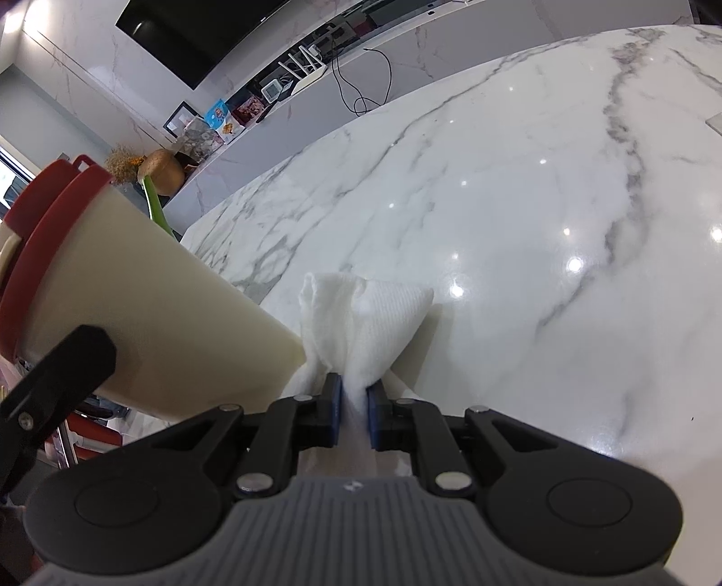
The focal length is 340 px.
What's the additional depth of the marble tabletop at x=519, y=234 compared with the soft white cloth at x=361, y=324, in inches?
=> by 1.3 inches
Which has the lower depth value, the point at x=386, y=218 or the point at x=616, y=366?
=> The point at x=616, y=366 is nearer.
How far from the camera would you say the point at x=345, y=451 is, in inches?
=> About 4.4 inches from the camera.
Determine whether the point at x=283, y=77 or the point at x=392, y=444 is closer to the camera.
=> The nearer one is the point at x=392, y=444.
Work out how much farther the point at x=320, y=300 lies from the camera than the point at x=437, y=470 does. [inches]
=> Approximately 3.6 inches.
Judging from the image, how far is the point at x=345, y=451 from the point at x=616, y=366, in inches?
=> Roughly 4.5 inches in a straight line.
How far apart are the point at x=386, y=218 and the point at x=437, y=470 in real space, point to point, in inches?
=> I'd say 8.3 inches.
